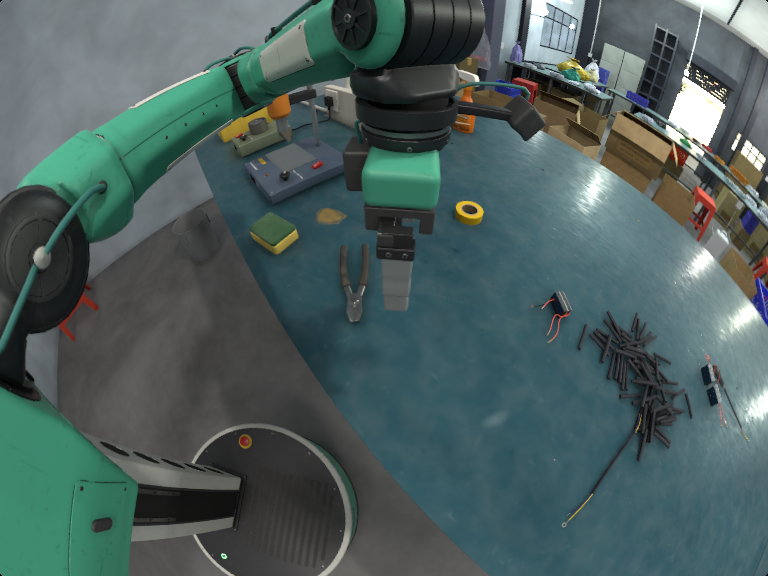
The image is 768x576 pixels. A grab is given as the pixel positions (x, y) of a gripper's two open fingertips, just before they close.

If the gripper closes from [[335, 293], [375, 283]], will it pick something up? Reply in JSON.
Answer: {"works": true}

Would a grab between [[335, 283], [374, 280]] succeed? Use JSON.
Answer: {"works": true}

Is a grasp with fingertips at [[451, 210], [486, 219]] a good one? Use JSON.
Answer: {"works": true}

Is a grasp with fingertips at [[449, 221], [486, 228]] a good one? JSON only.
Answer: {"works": false, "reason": "slips"}

